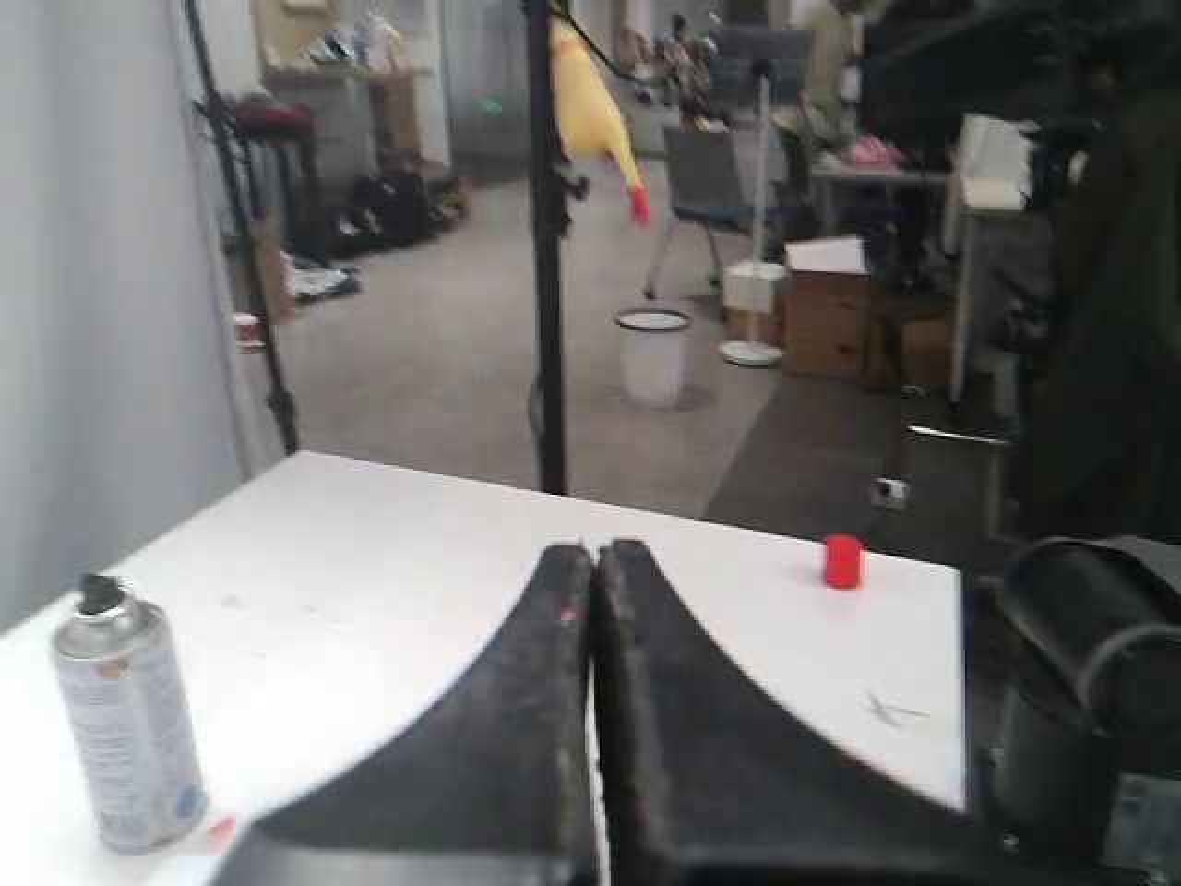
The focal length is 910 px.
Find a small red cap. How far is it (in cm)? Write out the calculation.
Pixel: (844, 560)
Edge pixels: (842, 534), (842, 589)
Span in pixels = 589 - 534 = 55 px
Physical span ≈ 4.7 cm
Distance from the camera = focal length × physical span / span in pixels = 910 × 4.7 / 55 = 77.8 cm
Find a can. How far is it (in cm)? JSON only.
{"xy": [128, 722], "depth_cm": 49.0}
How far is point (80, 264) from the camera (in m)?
1.056
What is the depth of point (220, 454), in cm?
132.1
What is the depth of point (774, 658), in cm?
68.7
